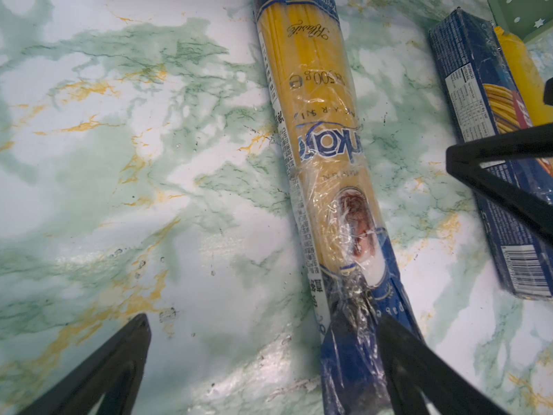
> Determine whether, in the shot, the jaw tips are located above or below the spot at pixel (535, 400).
Above
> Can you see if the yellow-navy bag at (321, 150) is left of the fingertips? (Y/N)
N
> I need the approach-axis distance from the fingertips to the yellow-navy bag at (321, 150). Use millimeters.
Approx. 82 mm
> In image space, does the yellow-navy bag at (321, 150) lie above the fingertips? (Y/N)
Y
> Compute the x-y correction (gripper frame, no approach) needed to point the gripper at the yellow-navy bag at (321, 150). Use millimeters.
Right by 39 mm and up by 43 mm
